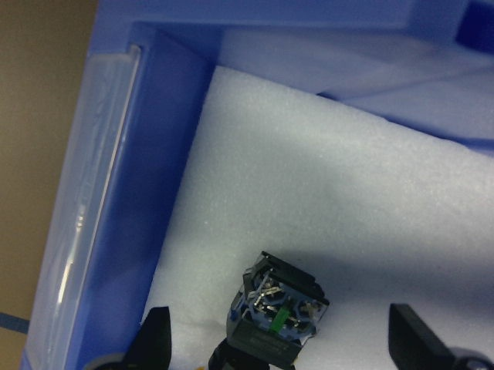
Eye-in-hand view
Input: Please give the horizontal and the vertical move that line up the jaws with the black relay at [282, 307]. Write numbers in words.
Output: Right: two millimetres / up: three millimetres.
